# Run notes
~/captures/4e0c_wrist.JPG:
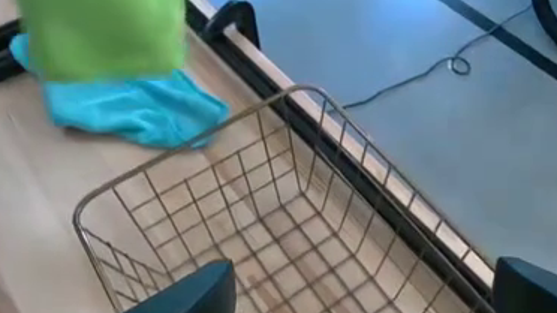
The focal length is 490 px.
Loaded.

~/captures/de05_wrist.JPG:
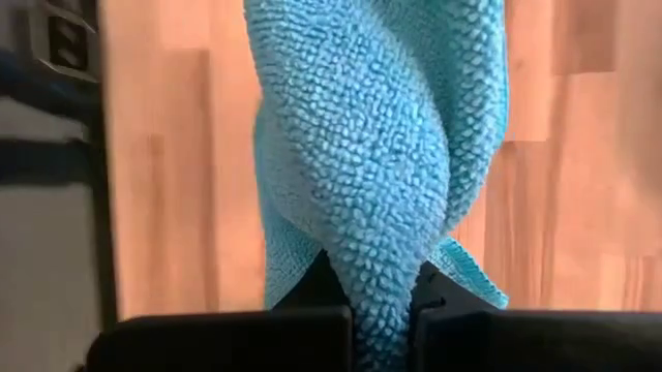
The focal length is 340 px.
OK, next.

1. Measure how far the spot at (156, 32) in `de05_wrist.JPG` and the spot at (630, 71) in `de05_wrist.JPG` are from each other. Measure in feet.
1.2 feet
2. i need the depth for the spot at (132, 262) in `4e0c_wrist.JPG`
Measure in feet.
1.6 feet
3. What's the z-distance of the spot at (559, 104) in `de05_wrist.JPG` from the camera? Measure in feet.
0.8 feet
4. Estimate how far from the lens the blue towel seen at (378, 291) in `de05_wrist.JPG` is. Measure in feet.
0.2 feet
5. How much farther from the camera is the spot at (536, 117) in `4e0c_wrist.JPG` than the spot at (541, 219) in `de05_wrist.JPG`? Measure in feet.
4.6 feet
